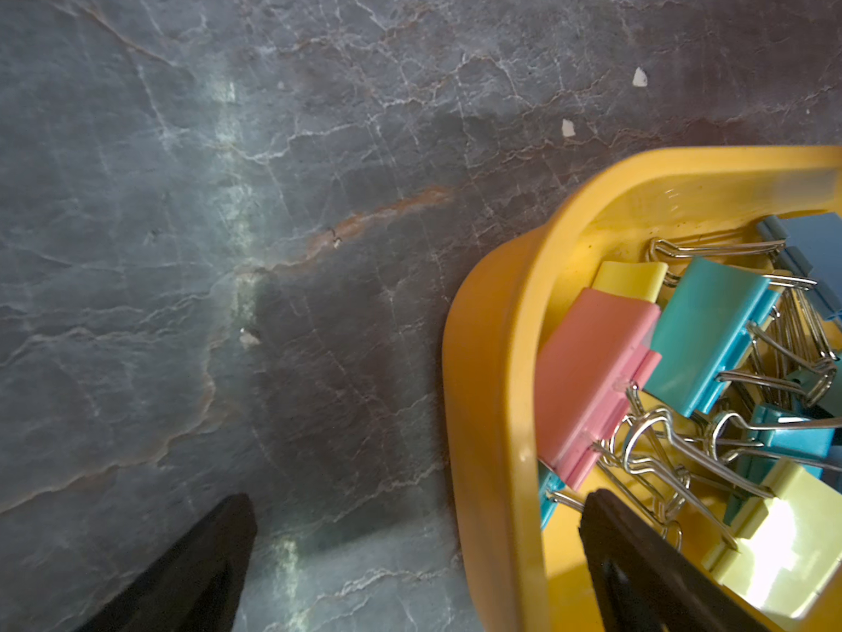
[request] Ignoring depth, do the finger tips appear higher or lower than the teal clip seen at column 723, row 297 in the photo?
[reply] Lower.
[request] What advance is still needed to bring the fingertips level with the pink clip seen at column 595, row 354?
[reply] Roughly 3.0 cm.
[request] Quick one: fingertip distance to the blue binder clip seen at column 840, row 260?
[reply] Roughly 20.0 cm.
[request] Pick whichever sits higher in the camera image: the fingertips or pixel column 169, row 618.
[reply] The fingertips.
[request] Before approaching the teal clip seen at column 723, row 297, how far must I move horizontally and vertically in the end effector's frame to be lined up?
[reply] Right by 10.7 cm and up by 3.0 cm.
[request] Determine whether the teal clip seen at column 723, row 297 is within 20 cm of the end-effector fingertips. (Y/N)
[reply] Y.
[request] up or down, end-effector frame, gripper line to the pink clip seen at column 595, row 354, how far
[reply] Up by 2.4 cm.
